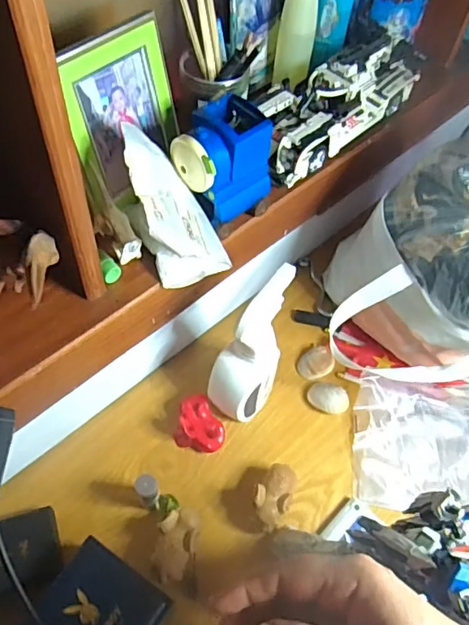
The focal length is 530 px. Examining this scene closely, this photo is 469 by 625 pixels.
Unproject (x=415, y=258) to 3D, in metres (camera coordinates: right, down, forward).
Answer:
(0.191, -0.056, 0.572)

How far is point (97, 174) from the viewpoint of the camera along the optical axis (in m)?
0.531

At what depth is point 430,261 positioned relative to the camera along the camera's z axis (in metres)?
0.554

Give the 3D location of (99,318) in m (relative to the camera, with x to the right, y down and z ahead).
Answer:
(-0.138, 0.007, 0.535)

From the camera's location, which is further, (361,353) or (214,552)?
(361,353)

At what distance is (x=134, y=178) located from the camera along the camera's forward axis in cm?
47.8

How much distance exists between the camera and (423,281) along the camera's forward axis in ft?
1.874

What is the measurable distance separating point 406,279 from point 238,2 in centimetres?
36.5

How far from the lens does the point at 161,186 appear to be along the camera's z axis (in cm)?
50.9

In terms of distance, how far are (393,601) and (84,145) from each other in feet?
1.490

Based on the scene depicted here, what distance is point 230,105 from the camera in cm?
55.6

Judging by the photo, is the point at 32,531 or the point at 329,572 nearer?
the point at 329,572

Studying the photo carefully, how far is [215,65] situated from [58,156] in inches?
12.15

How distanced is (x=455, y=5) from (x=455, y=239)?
0.374 meters

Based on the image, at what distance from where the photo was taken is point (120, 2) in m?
0.545

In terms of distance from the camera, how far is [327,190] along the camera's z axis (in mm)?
691

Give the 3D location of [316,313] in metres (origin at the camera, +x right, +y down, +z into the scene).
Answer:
(0.121, 0.003, 0.793)

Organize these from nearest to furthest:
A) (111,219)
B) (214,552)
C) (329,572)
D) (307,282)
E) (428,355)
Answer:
1. (329,572)
2. (111,219)
3. (214,552)
4. (428,355)
5. (307,282)

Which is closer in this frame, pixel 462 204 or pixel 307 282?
pixel 462 204

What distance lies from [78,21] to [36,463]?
0.495 metres

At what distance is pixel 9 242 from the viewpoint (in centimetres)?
48.0

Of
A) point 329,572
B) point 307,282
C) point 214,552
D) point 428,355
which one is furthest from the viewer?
point 307,282

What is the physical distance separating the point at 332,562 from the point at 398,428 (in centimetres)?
43.5
